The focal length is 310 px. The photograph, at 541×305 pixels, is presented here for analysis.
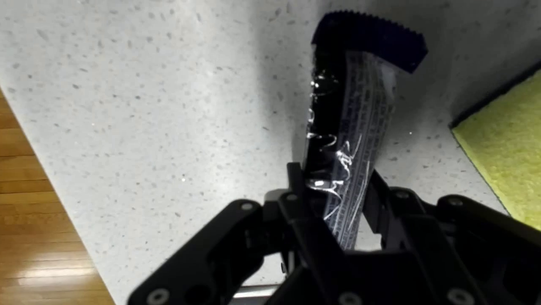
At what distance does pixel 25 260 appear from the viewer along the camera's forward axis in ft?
5.082

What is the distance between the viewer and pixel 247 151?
0.178 meters

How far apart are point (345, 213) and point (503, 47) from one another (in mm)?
109

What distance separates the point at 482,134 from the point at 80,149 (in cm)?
21.3

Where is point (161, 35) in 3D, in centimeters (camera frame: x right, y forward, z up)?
(-5.3, 14.6, 5.4)

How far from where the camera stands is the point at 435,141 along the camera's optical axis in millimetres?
172

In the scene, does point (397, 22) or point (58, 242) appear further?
point (58, 242)

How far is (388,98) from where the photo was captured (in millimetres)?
136

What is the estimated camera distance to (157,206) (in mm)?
199

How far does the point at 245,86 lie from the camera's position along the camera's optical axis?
158 mm

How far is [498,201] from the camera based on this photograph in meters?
0.184

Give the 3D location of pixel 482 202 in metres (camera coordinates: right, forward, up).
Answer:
(0.130, 0.193, -0.033)

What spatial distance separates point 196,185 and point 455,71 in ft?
0.509

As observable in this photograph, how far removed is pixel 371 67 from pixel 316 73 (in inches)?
0.93

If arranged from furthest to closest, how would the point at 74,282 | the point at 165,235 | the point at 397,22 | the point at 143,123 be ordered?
the point at 74,282, the point at 165,235, the point at 143,123, the point at 397,22

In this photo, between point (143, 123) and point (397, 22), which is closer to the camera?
point (397, 22)

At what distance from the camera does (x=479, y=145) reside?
0.149 m
